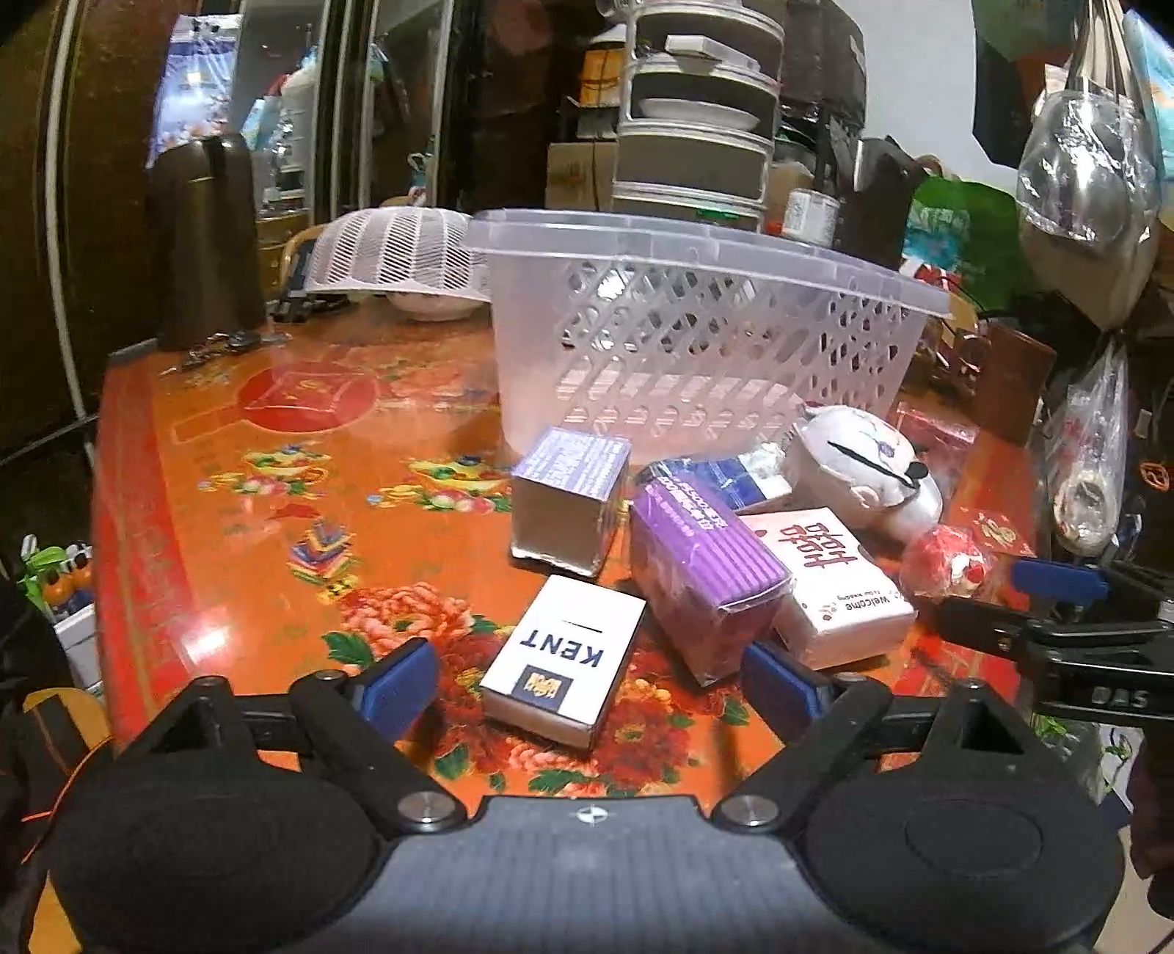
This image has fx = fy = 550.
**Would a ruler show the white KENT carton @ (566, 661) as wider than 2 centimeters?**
yes

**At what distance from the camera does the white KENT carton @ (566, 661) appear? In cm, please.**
16.3 centimeters

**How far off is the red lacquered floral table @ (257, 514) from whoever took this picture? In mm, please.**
244 millimeters

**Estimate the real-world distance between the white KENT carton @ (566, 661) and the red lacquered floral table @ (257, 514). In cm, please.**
18.8 centimeters

